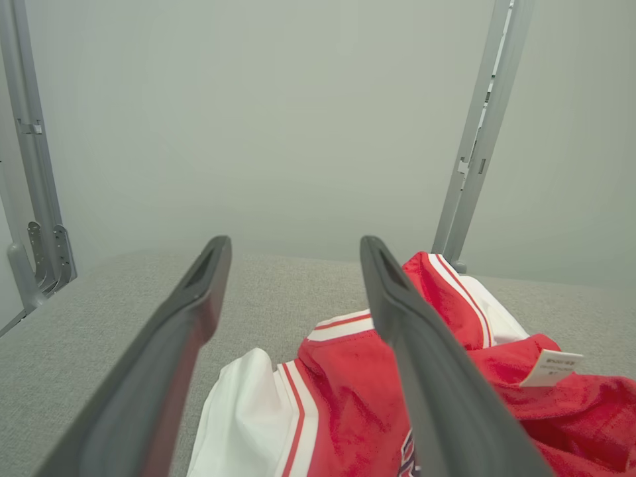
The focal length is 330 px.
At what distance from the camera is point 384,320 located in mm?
87

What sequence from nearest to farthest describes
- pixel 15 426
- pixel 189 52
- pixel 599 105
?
pixel 15 426 → pixel 189 52 → pixel 599 105

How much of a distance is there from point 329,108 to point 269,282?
45.2 cm

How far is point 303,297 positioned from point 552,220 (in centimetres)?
72.3

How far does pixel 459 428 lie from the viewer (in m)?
0.059

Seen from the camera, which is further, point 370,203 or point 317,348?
point 370,203

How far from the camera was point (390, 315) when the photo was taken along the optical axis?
0.084 metres

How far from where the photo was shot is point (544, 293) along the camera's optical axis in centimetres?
50.0

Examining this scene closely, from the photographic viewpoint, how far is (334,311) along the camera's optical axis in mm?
380

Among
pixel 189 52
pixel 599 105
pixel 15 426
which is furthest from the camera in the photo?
pixel 599 105

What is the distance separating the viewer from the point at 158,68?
64.9 cm

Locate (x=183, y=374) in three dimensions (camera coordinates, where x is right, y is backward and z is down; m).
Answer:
(-0.029, -0.068, 0.029)

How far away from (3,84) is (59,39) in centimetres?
16.1

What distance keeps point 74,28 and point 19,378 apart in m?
0.715

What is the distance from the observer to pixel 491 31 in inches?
26.11

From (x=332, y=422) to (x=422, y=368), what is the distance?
17.8 centimetres

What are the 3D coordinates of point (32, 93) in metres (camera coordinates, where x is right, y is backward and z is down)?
(-0.642, -0.640, -0.328)

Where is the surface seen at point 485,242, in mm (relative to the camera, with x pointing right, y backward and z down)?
(416, -851, 10)

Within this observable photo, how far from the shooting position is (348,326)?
0.849 ft

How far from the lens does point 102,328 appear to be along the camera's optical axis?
1.036 feet

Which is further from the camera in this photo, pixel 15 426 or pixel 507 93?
pixel 507 93

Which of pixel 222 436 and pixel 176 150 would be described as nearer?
pixel 222 436

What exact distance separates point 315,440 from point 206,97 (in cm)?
69.1
